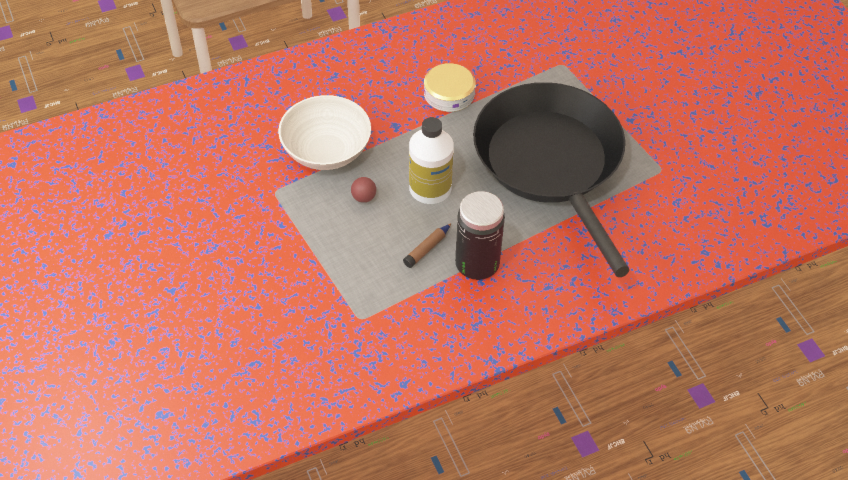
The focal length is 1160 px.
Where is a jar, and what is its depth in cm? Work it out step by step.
Position in the image: (479, 235)
Endpoints: (457, 233), (502, 238)
Size in the image = √((502 - 457)² + (238 - 233)²) = 45 px
Real size ≈ 6.4 cm
Depth = focal length · real size / size in the image = 1160 · 6.4 / 45 = 165.0 cm
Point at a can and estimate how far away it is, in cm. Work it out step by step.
Position in the image: (449, 87)
Endpoints: (424, 87), (474, 87)
Size in the image = 474 - 424 = 50 px
Real size ≈ 8.2 cm
Depth = focal length · real size / size in the image = 1160 · 8.2 / 50 = 190.2 cm
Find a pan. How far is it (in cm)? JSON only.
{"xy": [553, 149], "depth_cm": 187.0}
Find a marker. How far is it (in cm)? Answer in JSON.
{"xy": [425, 246], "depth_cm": 173.6}
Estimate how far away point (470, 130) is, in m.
1.897
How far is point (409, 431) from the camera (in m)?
2.512
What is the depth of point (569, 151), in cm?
186.7
